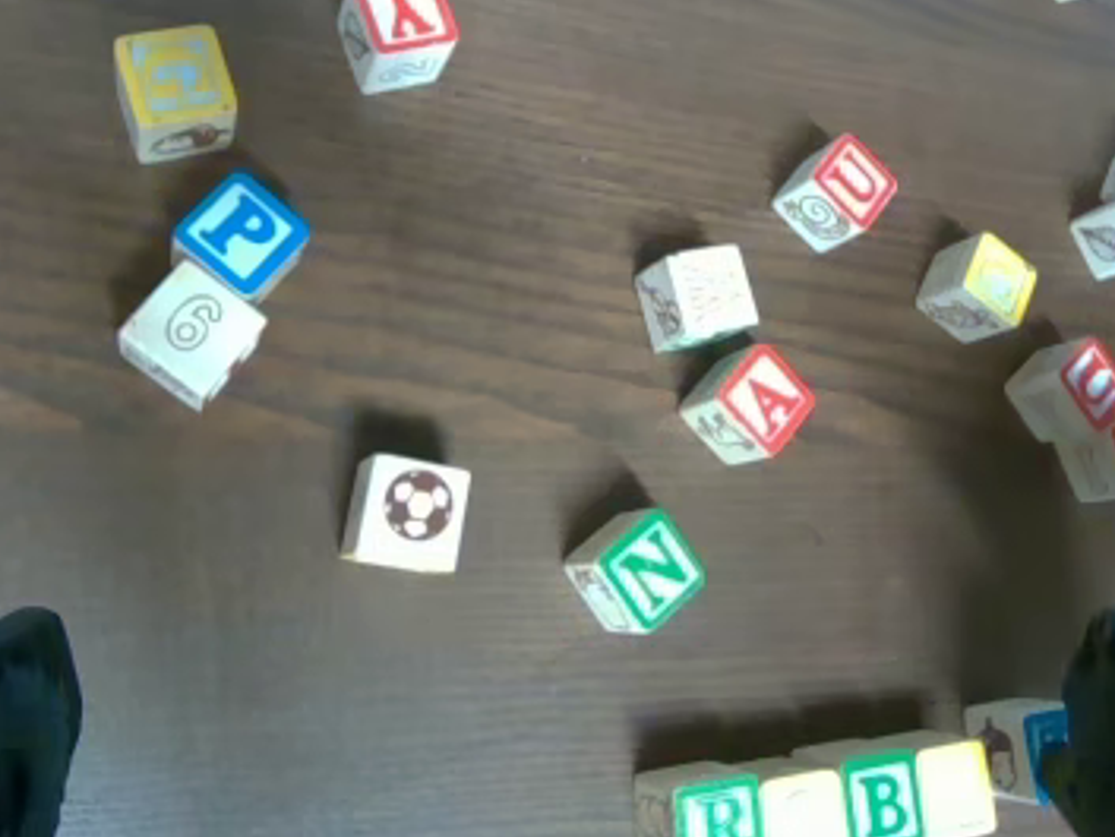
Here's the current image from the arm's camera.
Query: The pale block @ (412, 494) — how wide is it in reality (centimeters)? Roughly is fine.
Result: about 3 cm
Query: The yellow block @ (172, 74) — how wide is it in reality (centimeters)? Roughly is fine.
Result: about 3 cm
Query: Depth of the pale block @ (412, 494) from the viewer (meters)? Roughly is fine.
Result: about 0.30 m
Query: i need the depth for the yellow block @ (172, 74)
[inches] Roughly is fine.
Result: about 12 in
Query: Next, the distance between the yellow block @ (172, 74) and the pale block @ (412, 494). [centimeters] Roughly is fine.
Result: about 15 cm
